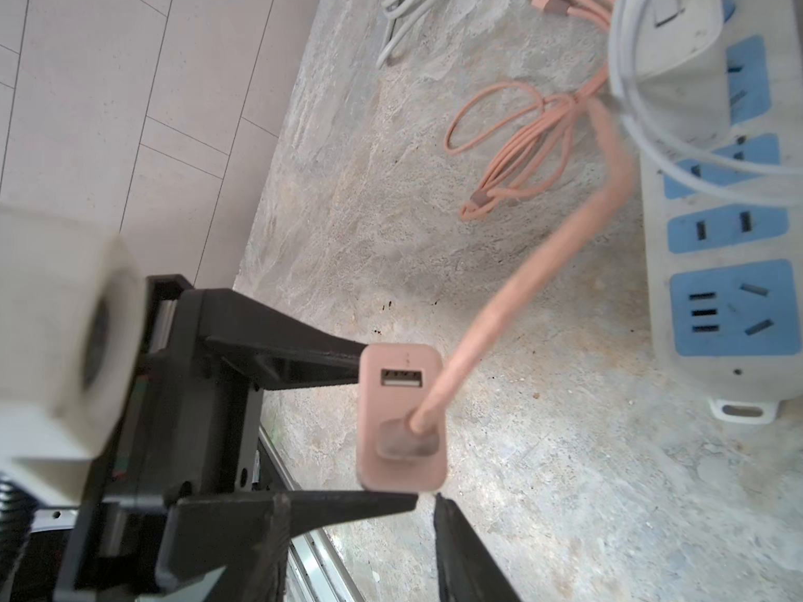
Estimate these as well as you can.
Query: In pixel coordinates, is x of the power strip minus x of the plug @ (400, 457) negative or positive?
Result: positive
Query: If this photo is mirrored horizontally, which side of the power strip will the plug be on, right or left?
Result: right
